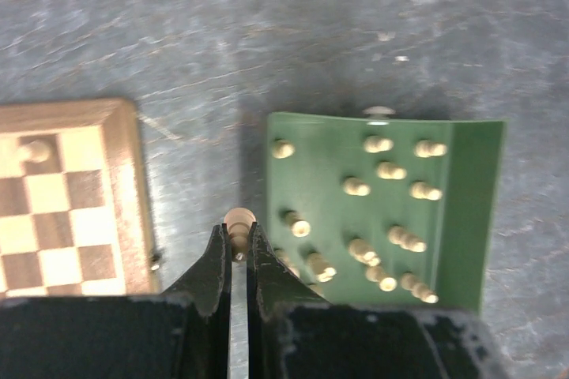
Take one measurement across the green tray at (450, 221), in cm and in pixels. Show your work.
Actual size ≈ 18.5 cm
Opposite edges: (267, 205), (491, 216)
Size in pixels = sqrt((491 - 267)^2 + (216 - 205)^2) = 224 px
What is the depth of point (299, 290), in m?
0.079
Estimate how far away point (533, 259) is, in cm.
34.9
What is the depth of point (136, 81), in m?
0.287
